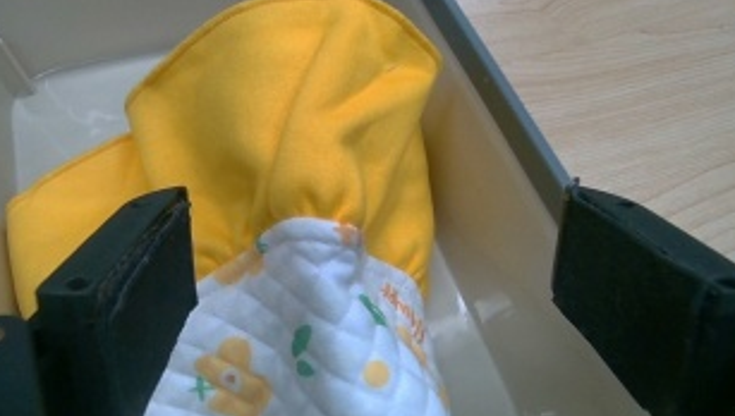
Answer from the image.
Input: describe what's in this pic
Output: A wrist-camera view of two dark gripper fingers over a light plastic bin holding a bunched yellow and white quilted fabric item with a floral print, with a light wood-grain surface beside it.
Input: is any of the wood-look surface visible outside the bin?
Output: Yes, at the top right.
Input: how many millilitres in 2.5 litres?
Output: 2.5 litres is 2500 millilitres.
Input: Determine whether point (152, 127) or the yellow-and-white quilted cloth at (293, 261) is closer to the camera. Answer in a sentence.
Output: I'd say the yellow-and-white quilted cloth at (293, 261).
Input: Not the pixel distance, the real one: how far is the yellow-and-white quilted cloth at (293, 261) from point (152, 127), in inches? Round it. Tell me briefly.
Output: About 3 inches apart.
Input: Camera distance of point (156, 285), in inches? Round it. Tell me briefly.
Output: Depth: 3 inches.
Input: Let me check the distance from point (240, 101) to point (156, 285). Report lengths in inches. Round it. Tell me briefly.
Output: Roughly 3 inches in a straight line.
